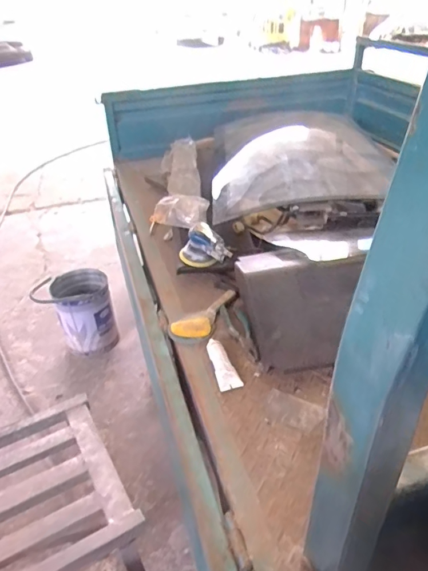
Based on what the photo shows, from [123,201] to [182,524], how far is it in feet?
4.436

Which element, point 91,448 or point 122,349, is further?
point 122,349

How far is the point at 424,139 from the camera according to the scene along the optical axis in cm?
19.7

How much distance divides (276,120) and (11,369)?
1920 mm

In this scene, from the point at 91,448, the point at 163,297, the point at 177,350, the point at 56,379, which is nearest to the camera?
the point at 91,448

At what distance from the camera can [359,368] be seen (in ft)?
0.847

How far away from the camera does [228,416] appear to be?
922 mm

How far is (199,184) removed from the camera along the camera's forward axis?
174.3 cm

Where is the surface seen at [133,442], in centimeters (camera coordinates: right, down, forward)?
(-31.7, 61.9, 174.8)

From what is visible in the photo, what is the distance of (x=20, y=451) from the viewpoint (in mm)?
923

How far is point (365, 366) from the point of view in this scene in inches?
9.89

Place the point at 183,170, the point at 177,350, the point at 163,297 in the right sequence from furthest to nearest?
the point at 183,170 > the point at 163,297 > the point at 177,350

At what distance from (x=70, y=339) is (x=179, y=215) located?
3.377 ft

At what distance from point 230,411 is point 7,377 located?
1.551 metres

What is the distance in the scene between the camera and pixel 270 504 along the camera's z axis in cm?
76.6

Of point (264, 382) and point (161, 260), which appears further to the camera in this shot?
point (161, 260)

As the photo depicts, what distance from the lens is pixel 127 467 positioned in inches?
65.23

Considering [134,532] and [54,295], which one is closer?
[134,532]

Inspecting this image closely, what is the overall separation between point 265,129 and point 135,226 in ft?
3.608

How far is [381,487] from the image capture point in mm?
288

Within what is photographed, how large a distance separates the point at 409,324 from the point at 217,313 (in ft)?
3.230

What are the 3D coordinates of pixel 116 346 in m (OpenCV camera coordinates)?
(-0.496, 0.310, 2.257)

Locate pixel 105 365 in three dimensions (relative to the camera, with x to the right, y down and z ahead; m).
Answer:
(-0.529, 0.389, 2.166)
